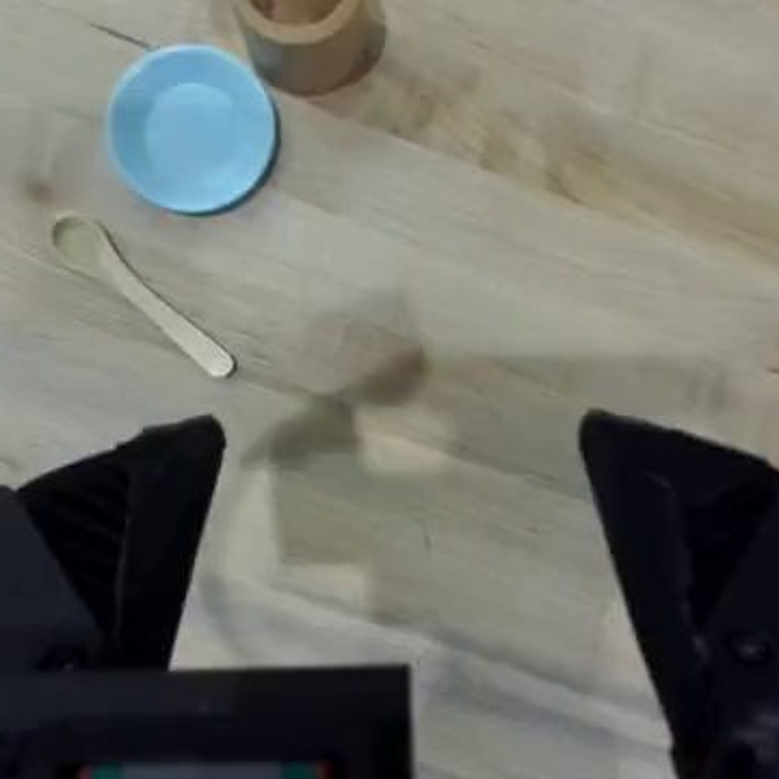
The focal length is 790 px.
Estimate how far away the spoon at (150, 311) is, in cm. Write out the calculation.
Real size ≈ 11.0 cm
Edge pixels: (55, 216), (216, 377)
Size in pixels = √((216 − 55)² + (377 − 216)²) = 228 px
Distance from the camera = focal length × real size ÷ size in pixels = 790 × 11.0 ÷ 228 = 38.1 cm
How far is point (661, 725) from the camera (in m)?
0.390
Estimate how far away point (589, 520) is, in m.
0.390
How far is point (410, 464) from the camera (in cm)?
38.7
